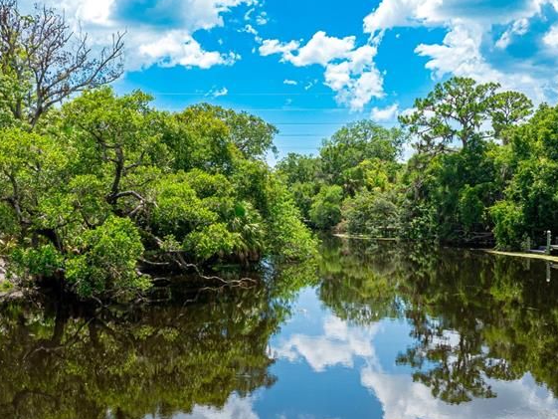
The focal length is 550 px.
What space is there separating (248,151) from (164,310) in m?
29.9

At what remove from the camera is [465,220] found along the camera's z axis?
4038 cm

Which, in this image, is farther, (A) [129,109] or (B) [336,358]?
(A) [129,109]

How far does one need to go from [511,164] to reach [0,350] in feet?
116

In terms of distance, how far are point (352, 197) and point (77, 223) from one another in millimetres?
51486

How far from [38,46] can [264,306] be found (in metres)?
18.9

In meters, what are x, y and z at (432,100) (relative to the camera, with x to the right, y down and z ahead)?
(11.98, -8.53, 43.18)

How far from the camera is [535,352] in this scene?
37.0 ft

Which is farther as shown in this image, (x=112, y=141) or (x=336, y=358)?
(x=112, y=141)

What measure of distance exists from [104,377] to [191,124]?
16.1m

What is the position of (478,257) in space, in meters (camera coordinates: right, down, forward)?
(11.78, 2.82, 32.31)

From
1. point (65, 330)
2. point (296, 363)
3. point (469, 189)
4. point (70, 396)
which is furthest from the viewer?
point (469, 189)

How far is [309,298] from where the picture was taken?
752 inches

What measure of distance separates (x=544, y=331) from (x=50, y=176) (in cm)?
1355

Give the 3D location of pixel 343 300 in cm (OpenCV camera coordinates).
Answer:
(220, 308, 1863)

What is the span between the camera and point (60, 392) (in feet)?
29.0

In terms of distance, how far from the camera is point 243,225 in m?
23.9

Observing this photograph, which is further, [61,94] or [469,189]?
[469,189]

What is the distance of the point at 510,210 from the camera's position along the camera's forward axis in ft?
114

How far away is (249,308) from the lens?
663 inches

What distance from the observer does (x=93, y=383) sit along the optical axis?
931 cm

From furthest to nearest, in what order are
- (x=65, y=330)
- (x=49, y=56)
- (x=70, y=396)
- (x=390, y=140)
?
1. (x=390, y=140)
2. (x=49, y=56)
3. (x=65, y=330)
4. (x=70, y=396)

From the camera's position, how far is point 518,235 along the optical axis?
34410 millimetres
